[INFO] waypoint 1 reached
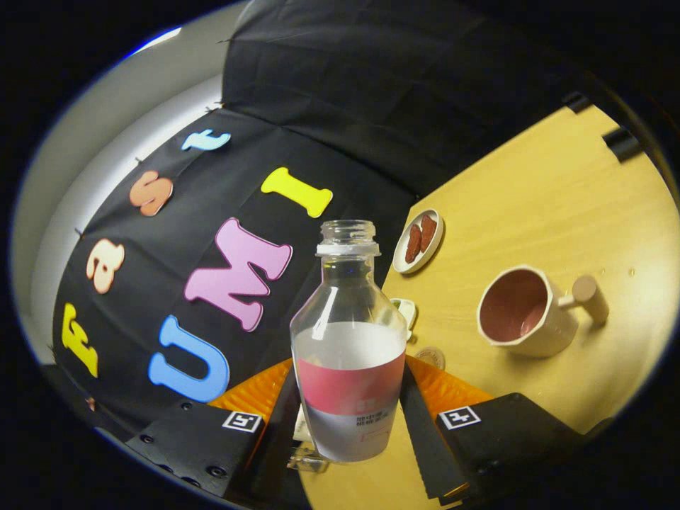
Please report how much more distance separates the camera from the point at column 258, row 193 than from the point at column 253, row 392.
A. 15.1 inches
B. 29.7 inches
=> B
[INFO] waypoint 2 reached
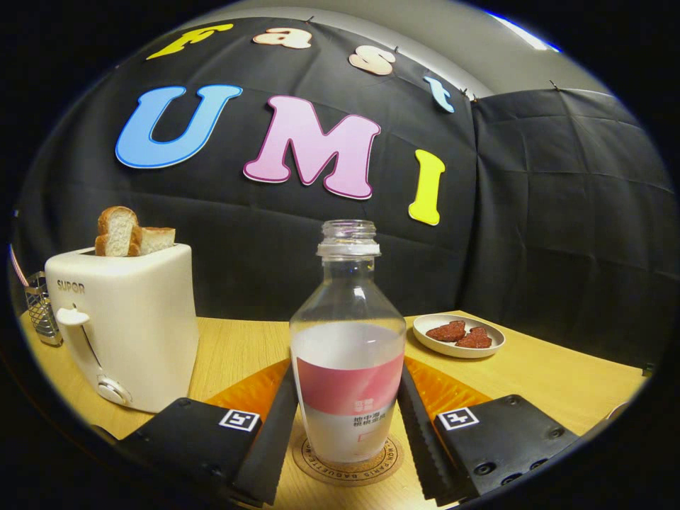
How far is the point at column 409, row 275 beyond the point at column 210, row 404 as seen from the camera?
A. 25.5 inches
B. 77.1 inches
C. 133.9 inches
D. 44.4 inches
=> A
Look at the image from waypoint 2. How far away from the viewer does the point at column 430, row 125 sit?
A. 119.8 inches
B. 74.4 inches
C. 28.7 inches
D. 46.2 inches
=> C
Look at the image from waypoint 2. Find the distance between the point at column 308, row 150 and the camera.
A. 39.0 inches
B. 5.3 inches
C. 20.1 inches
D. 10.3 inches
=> C
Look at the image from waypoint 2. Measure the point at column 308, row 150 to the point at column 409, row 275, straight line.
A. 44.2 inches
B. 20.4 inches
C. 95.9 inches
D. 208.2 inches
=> B
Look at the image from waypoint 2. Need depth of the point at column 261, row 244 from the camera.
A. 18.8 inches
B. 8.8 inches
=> A
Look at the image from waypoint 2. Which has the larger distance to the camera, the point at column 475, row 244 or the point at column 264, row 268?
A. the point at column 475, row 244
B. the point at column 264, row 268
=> A
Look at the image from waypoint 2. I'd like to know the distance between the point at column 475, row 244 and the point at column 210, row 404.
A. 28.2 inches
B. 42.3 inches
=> B
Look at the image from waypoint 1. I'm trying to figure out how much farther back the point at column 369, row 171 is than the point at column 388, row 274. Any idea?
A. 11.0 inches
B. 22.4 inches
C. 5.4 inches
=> A
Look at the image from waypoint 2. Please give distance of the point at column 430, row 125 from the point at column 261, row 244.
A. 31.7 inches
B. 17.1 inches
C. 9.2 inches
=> A
